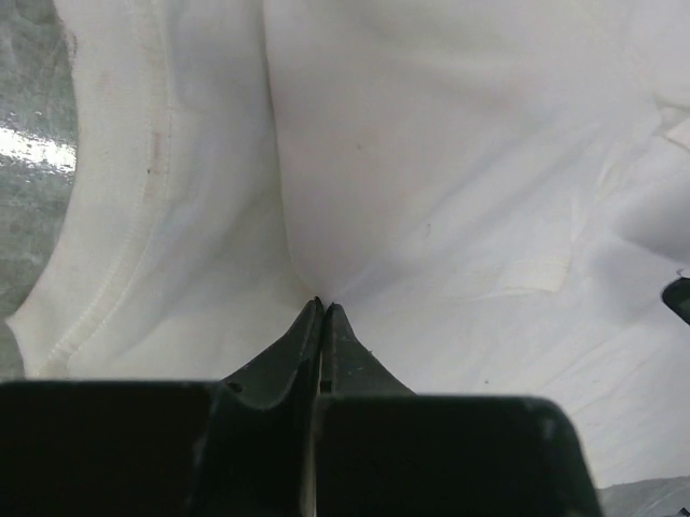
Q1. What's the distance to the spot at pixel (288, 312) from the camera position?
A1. 19.9 centimetres.

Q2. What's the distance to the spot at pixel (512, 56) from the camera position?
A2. 16.7 centimetres.

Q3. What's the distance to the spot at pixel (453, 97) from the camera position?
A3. 16.8 centimetres.

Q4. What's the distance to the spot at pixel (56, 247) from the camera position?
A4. 15.0 centimetres.

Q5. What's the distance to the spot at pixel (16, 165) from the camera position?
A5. 13.5 centimetres.

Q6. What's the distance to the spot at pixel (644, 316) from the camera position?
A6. 31.1 centimetres.

